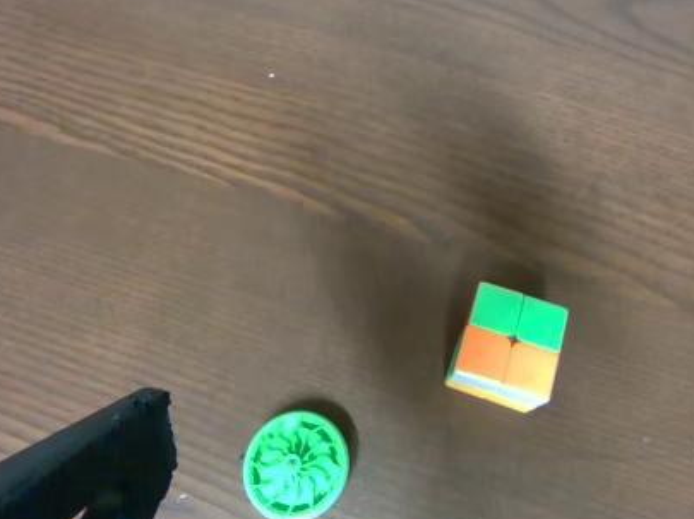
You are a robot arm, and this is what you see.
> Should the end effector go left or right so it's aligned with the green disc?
Left
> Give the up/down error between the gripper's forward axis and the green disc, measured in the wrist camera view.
15.4 cm down
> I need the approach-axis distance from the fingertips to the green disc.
12.6 cm
